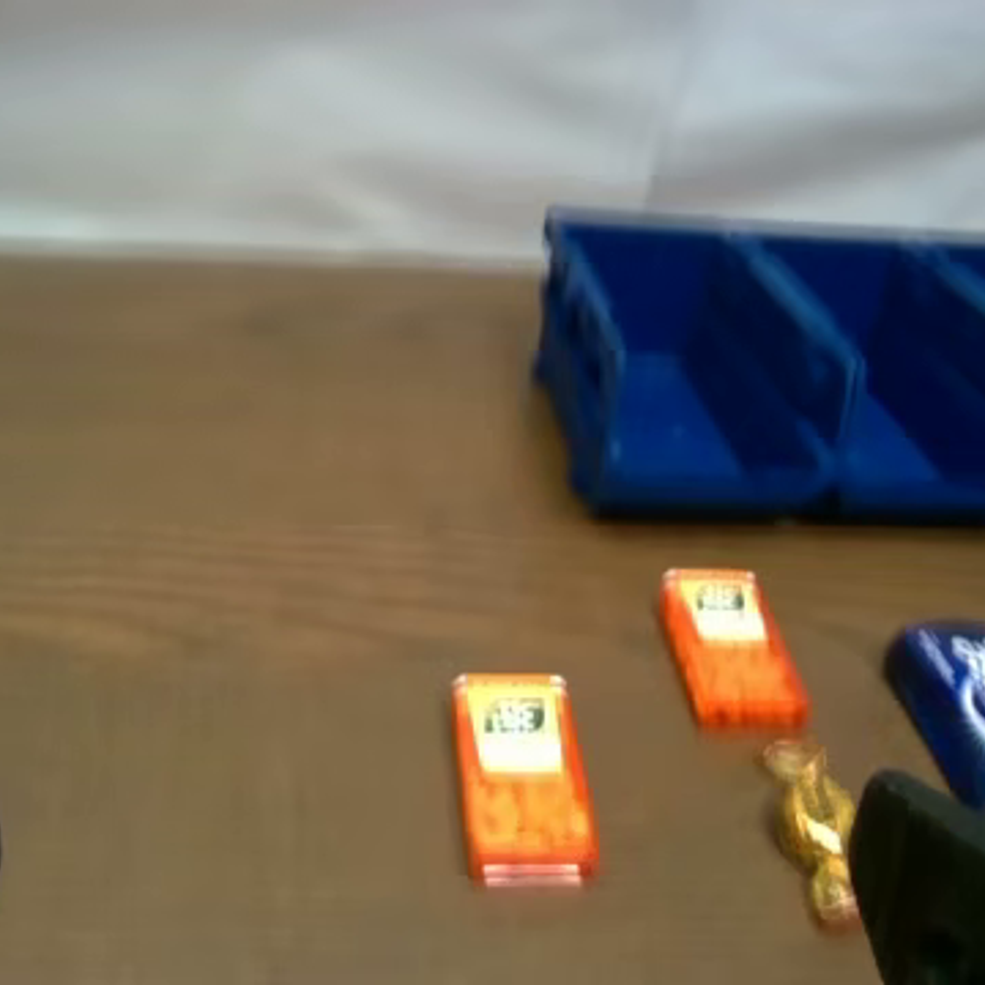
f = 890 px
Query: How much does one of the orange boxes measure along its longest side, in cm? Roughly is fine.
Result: Approx. 7 cm
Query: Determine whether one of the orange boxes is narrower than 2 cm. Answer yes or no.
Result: No
